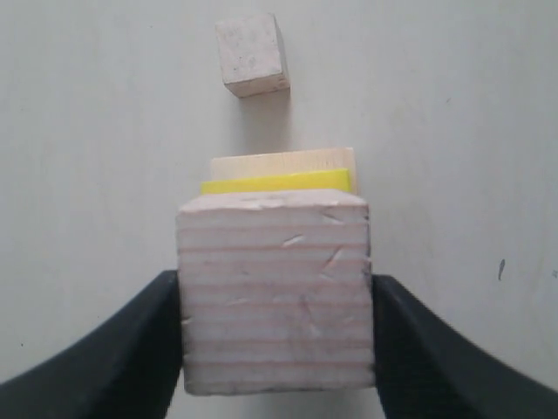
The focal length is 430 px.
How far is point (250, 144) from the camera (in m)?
0.311
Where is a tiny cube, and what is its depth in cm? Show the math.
Pixel: (250, 45)
Edges: (244, 17), (258, 94)
Span in pixels = sqrt((258 - 244)^2 + (94 - 17)^2) = 78 px
Physical span ≈ 5.0 cm
Distance = focal length * physical span / span in pixels = 430 * 5.0 / 78 = 27.6 cm
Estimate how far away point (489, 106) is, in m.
0.286
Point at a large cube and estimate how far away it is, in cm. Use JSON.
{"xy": [274, 264], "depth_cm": 11.3}
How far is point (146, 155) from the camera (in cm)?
32.3
